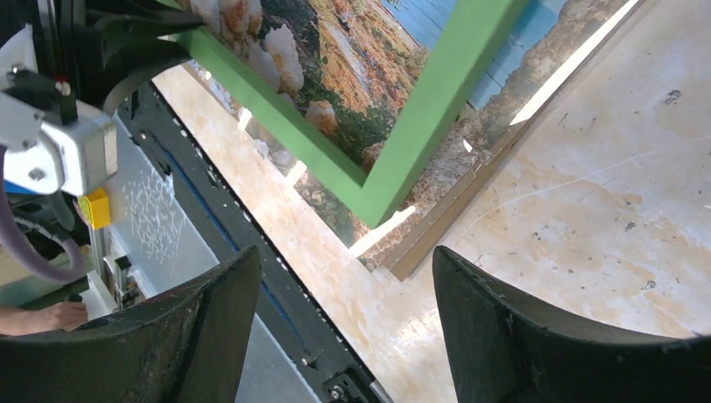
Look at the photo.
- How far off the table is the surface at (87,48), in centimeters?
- 11 cm
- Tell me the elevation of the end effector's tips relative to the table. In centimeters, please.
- 9 cm
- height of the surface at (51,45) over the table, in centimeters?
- 13 cm
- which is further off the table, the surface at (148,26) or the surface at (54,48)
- The surface at (54,48)
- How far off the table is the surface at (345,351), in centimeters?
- 0 cm
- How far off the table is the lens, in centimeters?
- 18 cm
